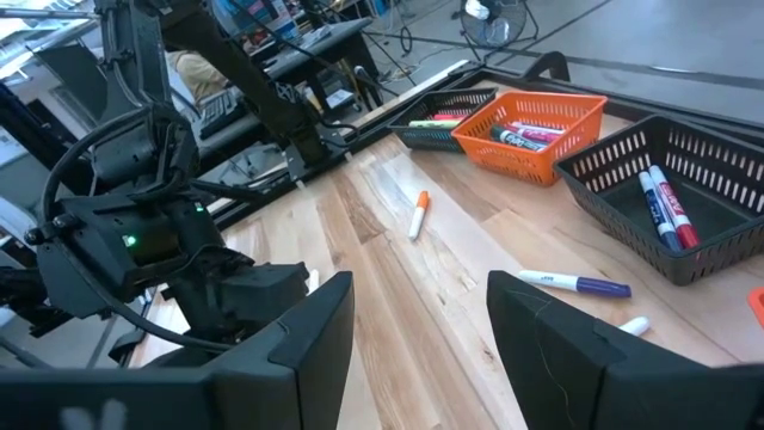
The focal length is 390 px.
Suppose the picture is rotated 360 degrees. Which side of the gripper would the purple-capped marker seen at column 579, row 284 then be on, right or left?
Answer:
right
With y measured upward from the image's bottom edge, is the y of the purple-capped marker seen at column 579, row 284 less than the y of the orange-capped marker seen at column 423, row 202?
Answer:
yes
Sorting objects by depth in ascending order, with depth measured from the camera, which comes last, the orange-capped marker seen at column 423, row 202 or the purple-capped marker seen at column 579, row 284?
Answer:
the orange-capped marker
